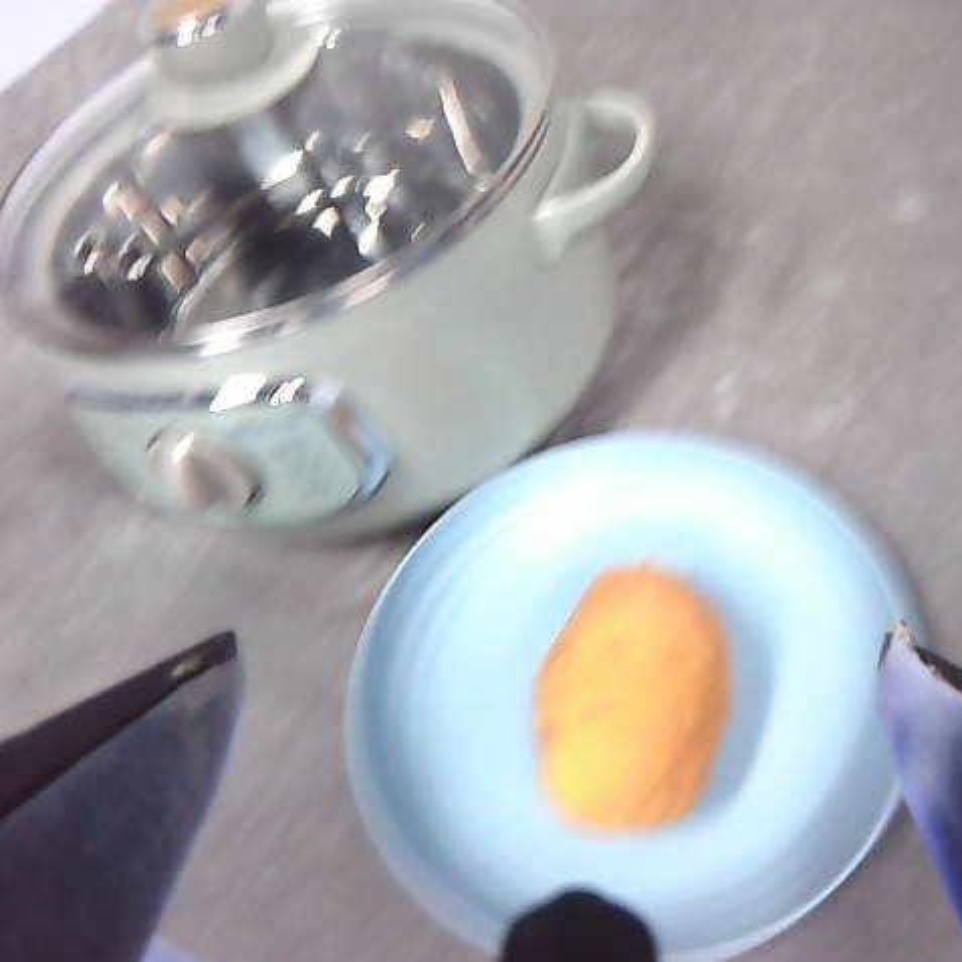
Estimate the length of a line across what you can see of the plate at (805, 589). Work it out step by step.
Physical size ≈ 17.5 cm
Opposite edges: (615, 897), (650, 435)
Size in pixels = √((650 − 615)² + (897 − 435)²) = 463 px
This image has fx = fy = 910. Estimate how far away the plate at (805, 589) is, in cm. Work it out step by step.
Distance = focal length × physical size / size in pixels = 910 × 17.5 / 463 = 34.4 cm
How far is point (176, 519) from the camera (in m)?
0.447
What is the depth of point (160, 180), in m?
0.428
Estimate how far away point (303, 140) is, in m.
0.438
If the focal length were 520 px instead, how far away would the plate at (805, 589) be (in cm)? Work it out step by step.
Distance = focal length × physical size / size in pixels = 520 × 17.5 / 463 = 19.7 cm
